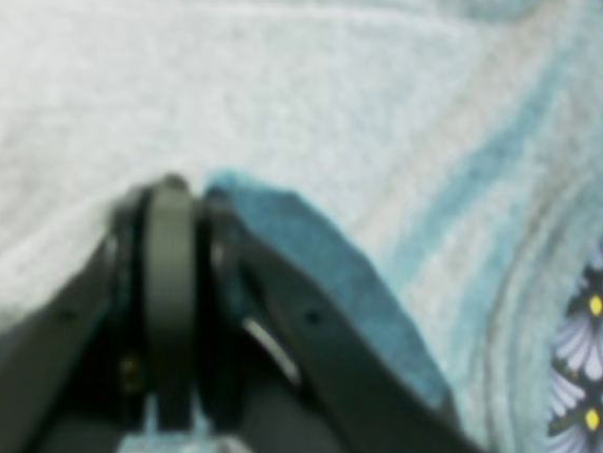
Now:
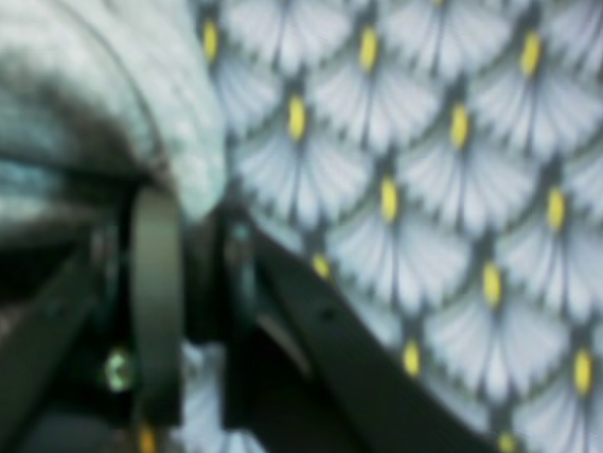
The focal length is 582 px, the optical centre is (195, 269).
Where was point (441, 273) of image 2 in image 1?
out of view
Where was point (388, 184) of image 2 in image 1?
out of view
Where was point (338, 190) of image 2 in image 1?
out of view
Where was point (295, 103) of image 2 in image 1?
out of view
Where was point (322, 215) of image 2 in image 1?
out of view
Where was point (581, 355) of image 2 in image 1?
out of view
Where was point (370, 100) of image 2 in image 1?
out of view
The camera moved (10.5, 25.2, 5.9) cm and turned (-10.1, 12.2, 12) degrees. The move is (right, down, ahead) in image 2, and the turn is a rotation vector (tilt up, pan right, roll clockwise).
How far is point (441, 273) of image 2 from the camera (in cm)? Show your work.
Match in image 1: out of view, so can't triangulate
Depth by eye ~ 13.4 cm
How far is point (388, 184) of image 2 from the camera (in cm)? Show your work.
Match in image 1: out of view, so can't triangulate
Depth by eye ~ 13.8 cm
